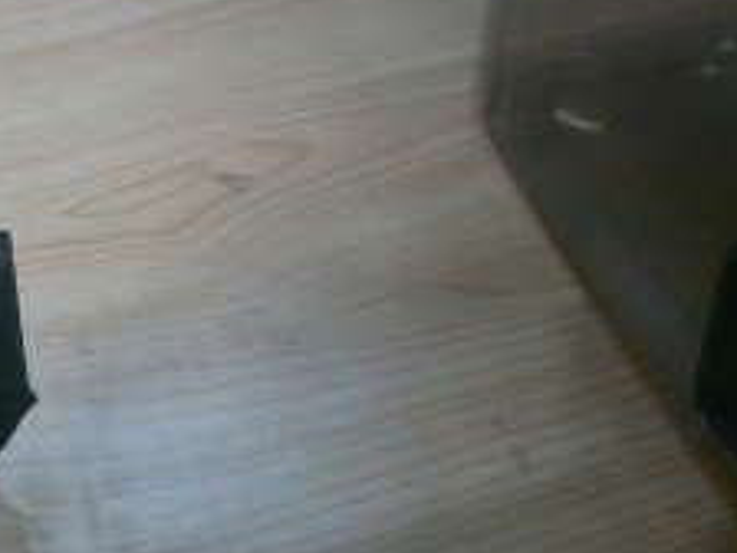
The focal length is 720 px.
- Find the depth of the spot at pixel (x=646, y=380).
- 6.0 inches.
- Find the depth of the spot at pixel (x=241, y=156).
- 7.0 inches.
- Find the depth of the spot at pixel (x=129, y=475).
- 5.2 inches.
- Find the depth of the spot at pixel (x=159, y=57).
- 7.7 inches.
